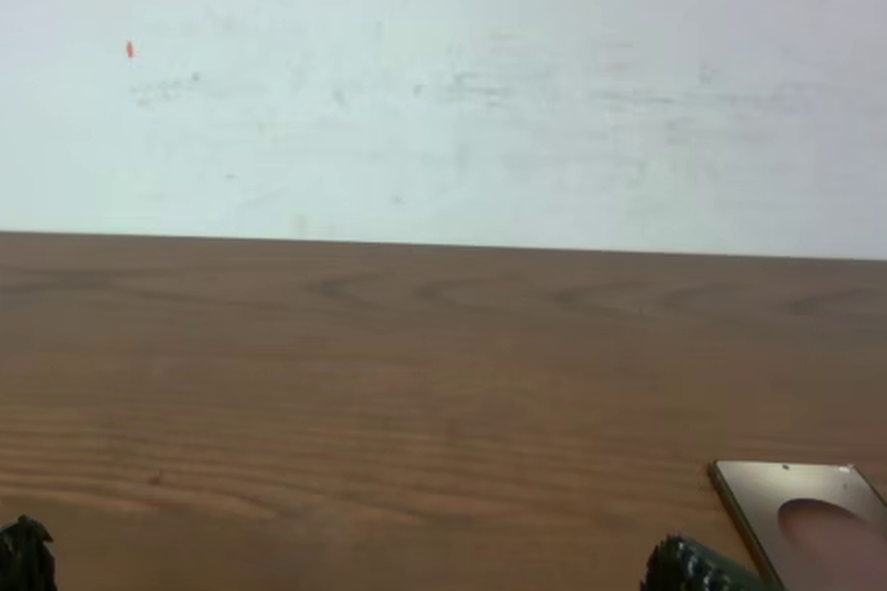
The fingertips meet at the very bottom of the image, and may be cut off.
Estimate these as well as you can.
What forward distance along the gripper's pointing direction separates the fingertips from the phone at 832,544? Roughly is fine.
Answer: 6 in.
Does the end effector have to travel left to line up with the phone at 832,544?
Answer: No.
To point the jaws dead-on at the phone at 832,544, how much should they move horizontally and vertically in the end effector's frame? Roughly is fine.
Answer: 9 in to the right; 6 in down.
